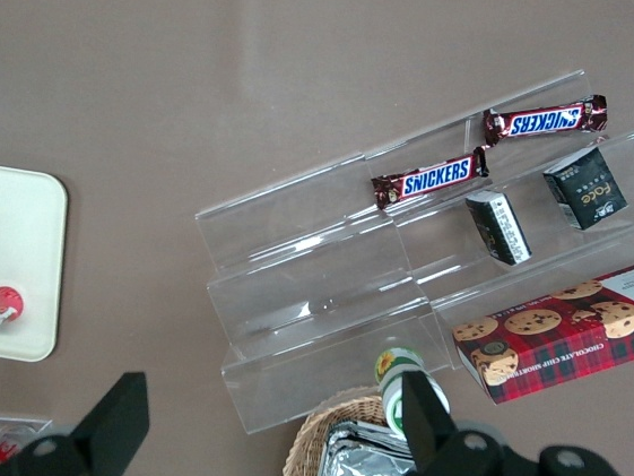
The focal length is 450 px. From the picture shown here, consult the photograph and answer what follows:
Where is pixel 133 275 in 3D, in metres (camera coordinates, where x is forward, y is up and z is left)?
(0.594, -0.049, 0.243)

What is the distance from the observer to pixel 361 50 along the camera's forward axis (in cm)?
55.3

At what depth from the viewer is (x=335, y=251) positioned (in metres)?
0.566

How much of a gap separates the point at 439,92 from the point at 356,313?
29.6 cm

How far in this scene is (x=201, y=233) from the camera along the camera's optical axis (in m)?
0.584

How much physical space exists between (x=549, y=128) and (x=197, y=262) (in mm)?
462

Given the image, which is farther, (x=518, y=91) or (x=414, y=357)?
(x=518, y=91)

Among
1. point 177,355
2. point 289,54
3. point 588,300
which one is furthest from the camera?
point 177,355

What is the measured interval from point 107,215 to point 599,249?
59.8 centimetres

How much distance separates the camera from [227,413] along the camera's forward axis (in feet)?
2.063

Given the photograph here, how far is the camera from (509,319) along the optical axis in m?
0.464

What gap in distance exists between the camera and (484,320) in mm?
494

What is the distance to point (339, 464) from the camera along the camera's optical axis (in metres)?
0.550

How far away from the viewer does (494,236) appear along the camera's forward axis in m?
0.493

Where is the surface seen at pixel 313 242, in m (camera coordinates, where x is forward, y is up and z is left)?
(0.579, -0.006, 0.005)

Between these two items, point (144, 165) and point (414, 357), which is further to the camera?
point (144, 165)

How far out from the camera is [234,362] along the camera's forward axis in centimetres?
50.3

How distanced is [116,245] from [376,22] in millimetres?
438

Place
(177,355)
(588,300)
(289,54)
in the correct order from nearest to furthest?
(588,300), (289,54), (177,355)

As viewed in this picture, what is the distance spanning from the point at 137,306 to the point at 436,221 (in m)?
0.413

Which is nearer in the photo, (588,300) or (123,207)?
(588,300)

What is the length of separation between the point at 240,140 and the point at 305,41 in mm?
148

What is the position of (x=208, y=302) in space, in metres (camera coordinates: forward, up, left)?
(0.602, -0.086, 0.146)
